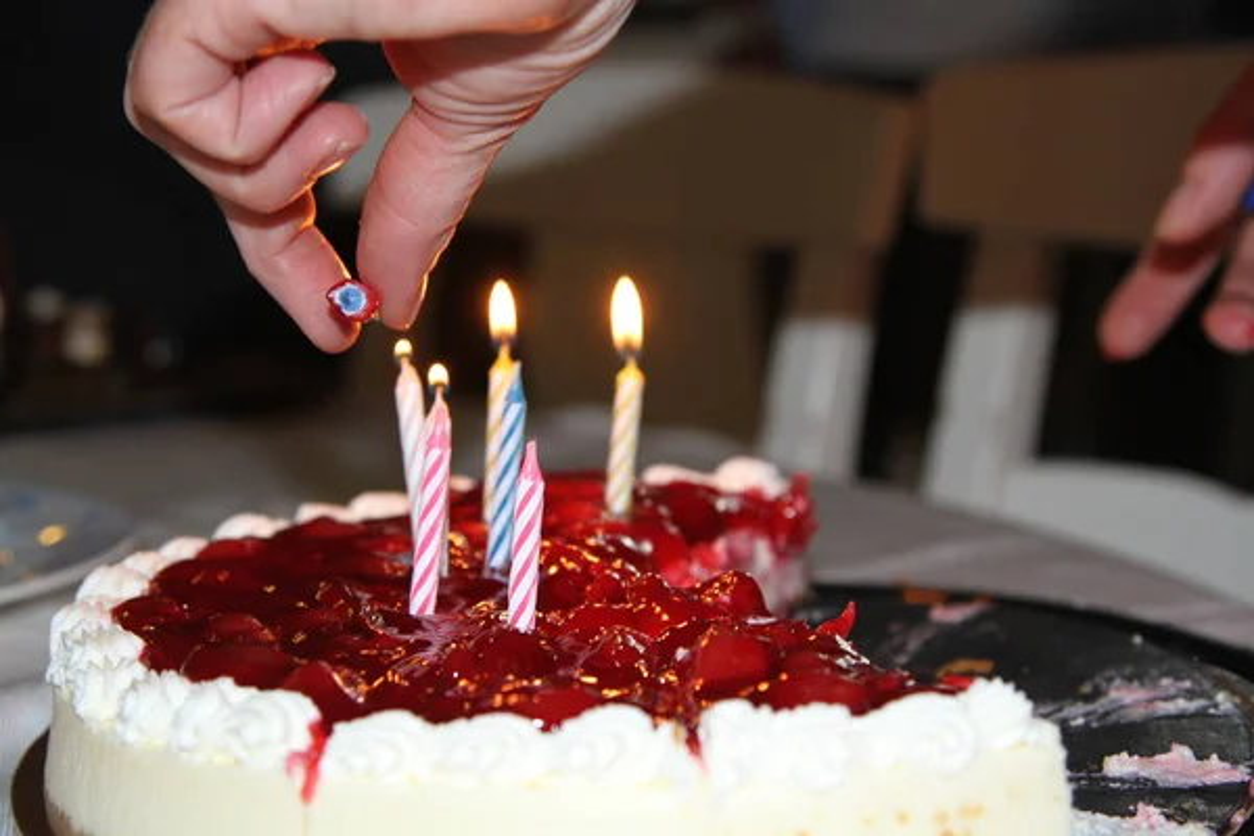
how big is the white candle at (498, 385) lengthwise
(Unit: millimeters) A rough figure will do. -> approximately 62 millimeters
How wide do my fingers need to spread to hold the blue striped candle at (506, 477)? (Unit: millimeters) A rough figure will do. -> approximately 6 millimeters
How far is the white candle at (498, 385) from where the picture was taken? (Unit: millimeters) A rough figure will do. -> approximately 635 millimeters
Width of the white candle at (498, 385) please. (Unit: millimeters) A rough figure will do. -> approximately 5 millimeters
